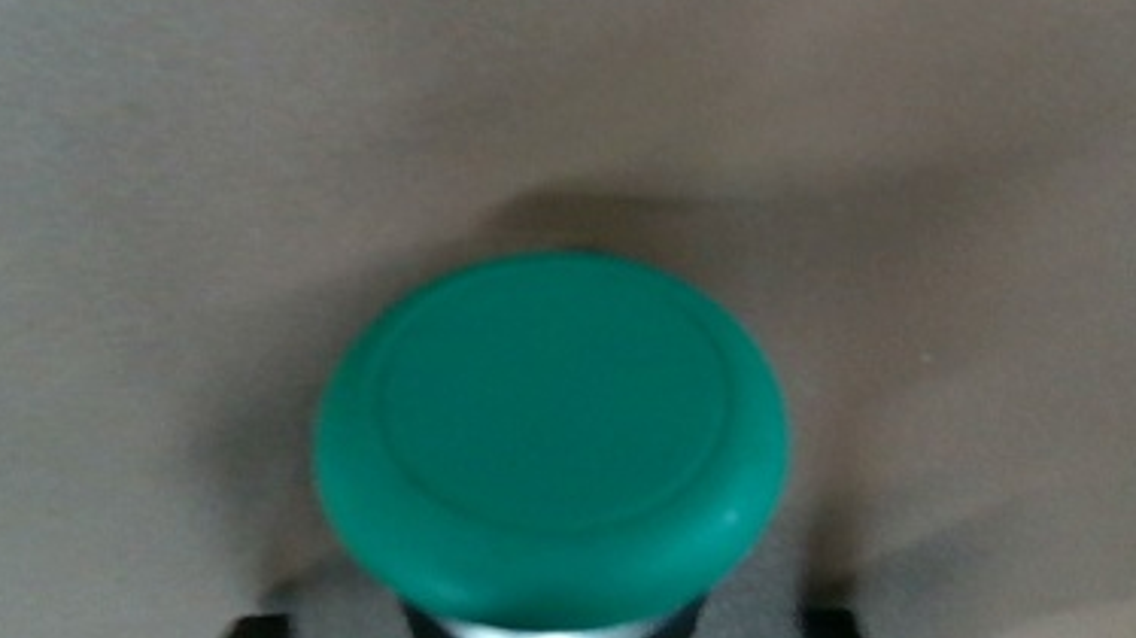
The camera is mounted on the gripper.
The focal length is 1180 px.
The green-capped push button is at a depth of 92 millimeters.
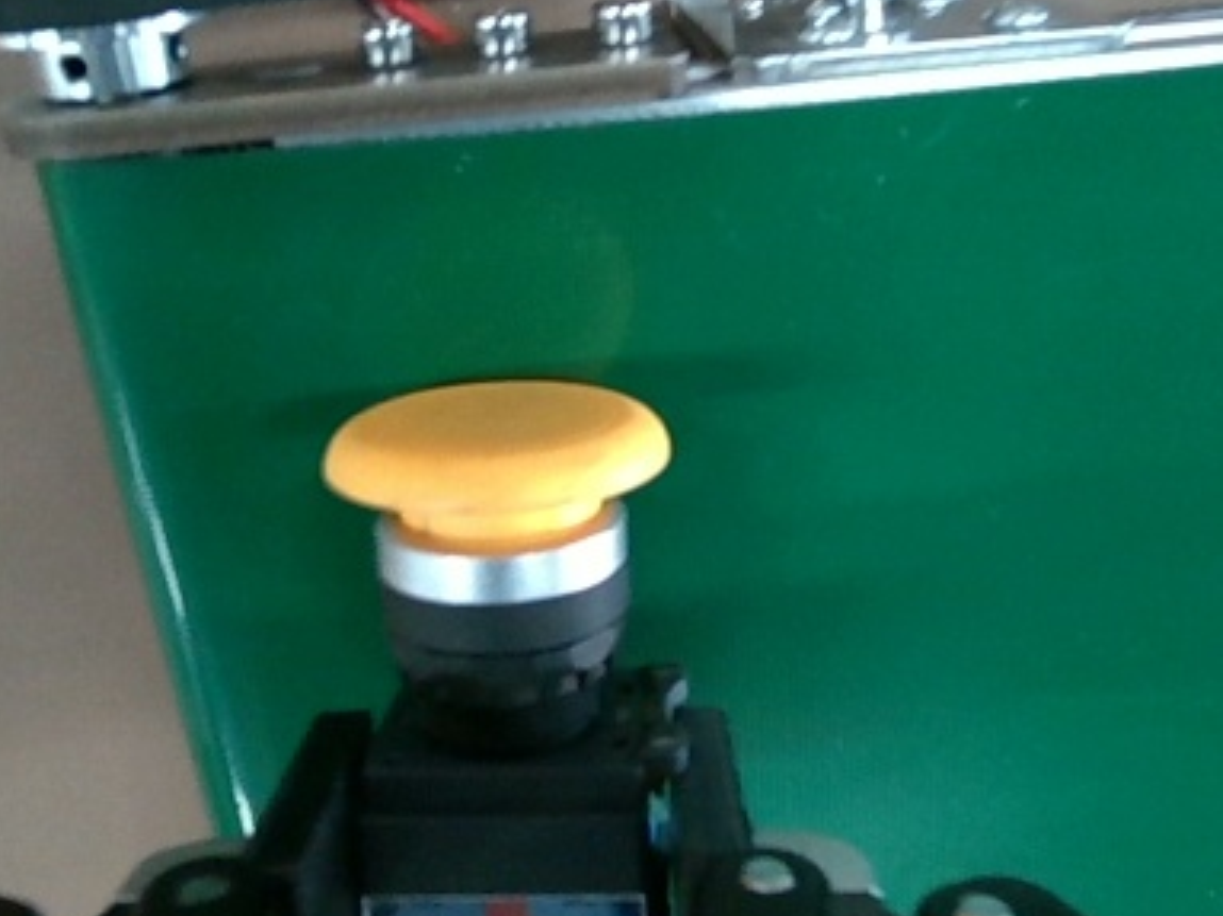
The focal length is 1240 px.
The orange-yellow button is at a depth of 131 millimeters.
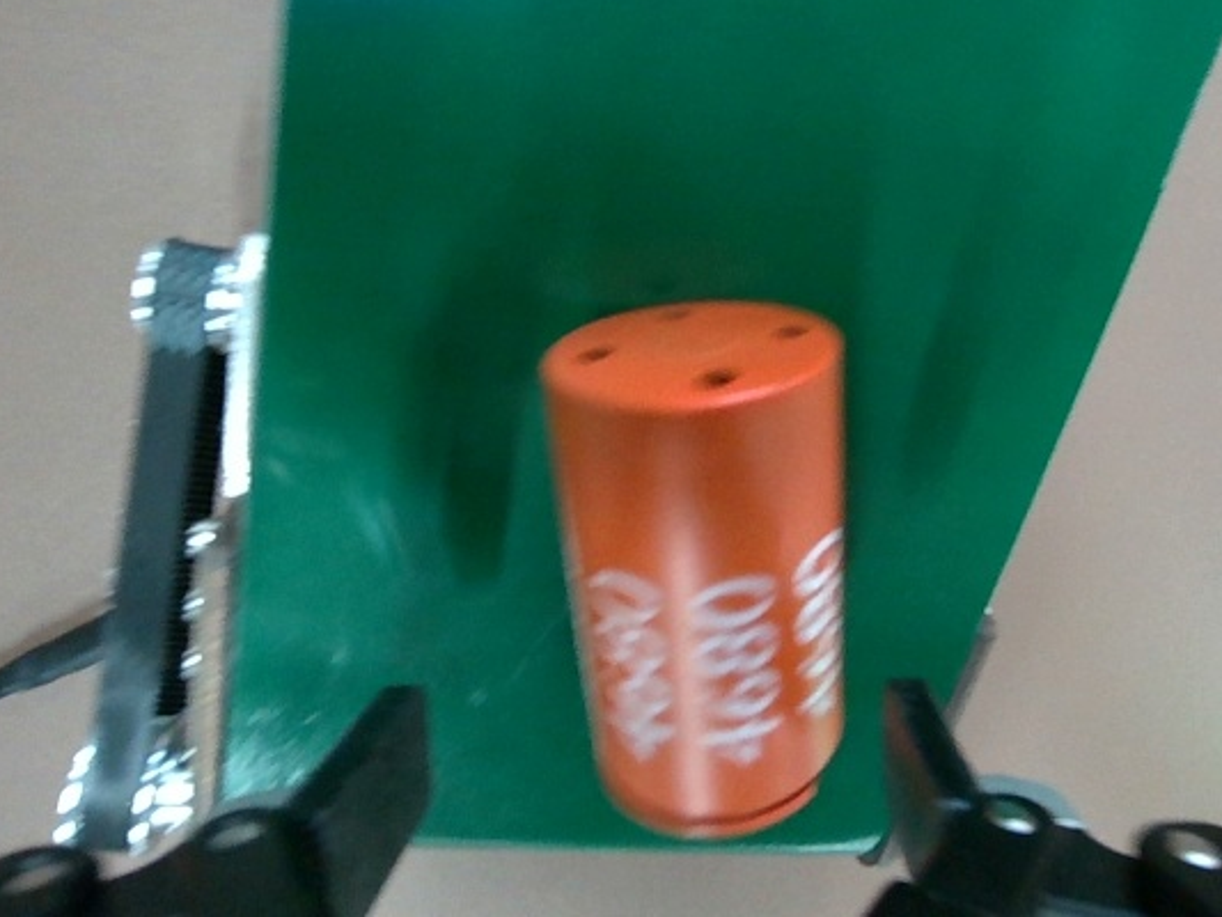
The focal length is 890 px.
The orange cylinder is at a depth of 120 millimeters.
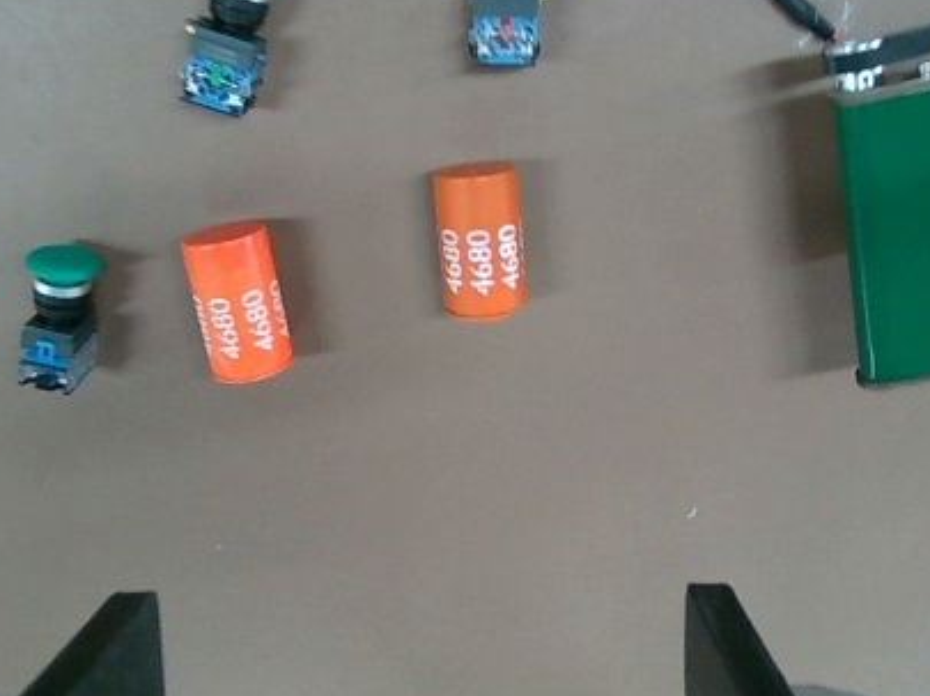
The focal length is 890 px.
The green button at pixel (60, 263) is at a depth of 480 millimeters.
